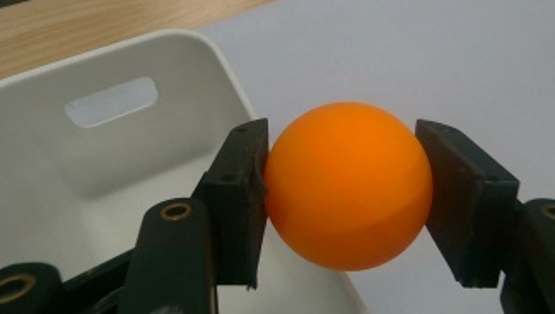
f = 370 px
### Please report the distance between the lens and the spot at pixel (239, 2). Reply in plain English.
Around 33.5 centimetres.

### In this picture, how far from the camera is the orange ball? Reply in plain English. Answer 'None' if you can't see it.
Its depth is about 8.2 centimetres.

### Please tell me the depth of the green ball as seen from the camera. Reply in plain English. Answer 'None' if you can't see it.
None

